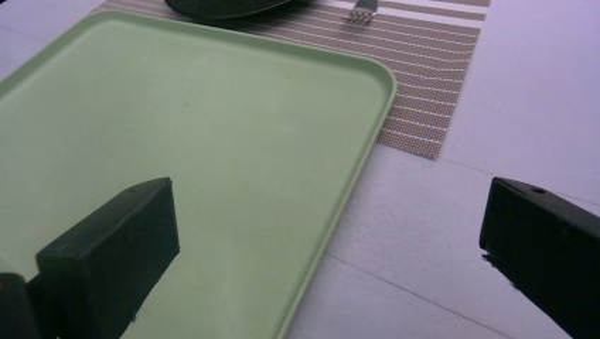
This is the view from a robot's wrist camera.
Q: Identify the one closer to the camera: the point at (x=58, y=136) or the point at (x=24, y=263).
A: the point at (x=24, y=263)
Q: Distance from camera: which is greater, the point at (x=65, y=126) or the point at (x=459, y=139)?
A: the point at (x=65, y=126)
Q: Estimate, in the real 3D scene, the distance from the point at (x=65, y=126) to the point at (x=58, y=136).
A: 0.012 m
